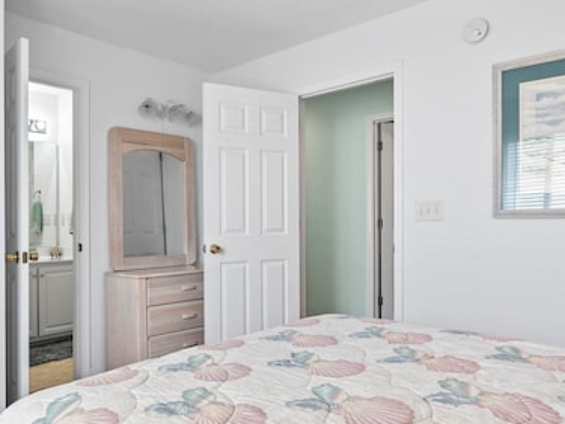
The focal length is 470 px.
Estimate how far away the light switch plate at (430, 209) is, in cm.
282.8
